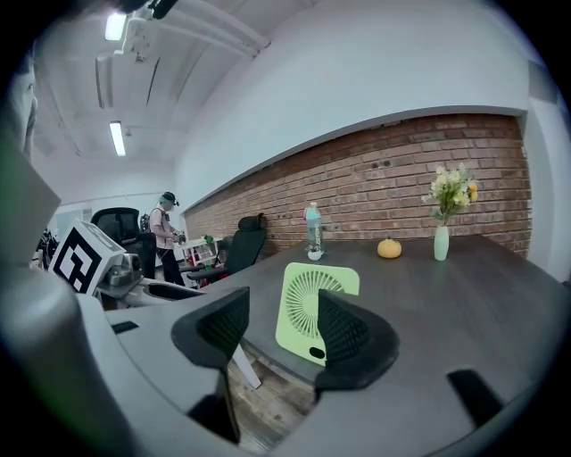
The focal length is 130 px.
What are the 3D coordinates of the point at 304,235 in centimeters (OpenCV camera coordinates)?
(15.9, 7.6, 104.3)

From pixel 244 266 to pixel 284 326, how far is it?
887 millimetres

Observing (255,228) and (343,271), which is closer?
(343,271)

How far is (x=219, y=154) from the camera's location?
1.45m

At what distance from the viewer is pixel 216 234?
2075 mm

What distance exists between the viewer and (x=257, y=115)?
98.0cm

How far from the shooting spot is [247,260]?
1044mm

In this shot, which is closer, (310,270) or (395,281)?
(310,270)

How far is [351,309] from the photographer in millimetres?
64

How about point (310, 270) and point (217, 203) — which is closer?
point (310, 270)

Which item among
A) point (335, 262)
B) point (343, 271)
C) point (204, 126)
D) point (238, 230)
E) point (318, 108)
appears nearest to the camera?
point (343, 271)

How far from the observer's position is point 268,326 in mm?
261

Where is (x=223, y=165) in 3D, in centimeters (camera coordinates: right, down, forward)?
(-70.3, -69.4, 141.0)

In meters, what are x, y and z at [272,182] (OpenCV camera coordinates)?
(-0.104, -0.381, 1.162)

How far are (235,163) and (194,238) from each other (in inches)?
106.79

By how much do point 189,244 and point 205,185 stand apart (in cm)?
89.0

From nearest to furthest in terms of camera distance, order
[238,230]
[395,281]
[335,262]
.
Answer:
[395,281], [335,262], [238,230]

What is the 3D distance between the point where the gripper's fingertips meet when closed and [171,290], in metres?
0.16

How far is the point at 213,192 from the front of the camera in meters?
1.74

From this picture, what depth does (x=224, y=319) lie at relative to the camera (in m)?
0.06

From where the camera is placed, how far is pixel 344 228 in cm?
84.1

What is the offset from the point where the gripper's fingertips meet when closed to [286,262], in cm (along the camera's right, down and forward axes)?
(1.9, 12.6, 52.6)

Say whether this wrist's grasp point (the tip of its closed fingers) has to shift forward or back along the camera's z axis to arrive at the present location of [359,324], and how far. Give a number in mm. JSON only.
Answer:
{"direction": "back", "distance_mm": 53}

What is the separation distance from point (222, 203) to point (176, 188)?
2774mm

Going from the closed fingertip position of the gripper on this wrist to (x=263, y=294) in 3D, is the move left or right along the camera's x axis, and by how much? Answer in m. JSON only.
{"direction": "left", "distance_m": 0.058}

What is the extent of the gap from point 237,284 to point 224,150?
1.49 m

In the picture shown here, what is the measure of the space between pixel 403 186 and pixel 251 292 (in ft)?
2.96
